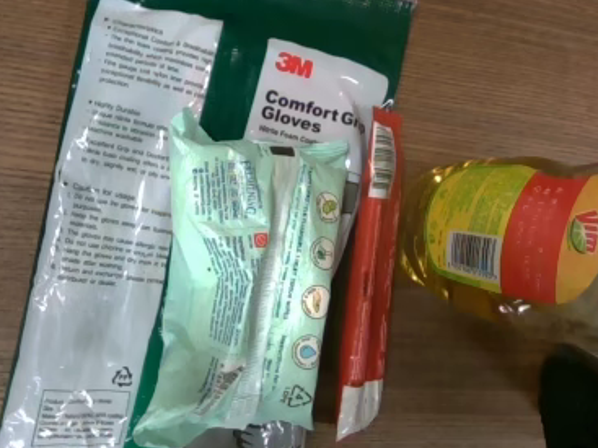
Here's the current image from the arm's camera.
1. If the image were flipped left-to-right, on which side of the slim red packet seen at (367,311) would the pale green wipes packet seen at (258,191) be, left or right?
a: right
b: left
a
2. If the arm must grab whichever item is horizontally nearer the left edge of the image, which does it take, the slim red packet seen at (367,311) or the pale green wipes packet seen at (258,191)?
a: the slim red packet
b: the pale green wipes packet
b
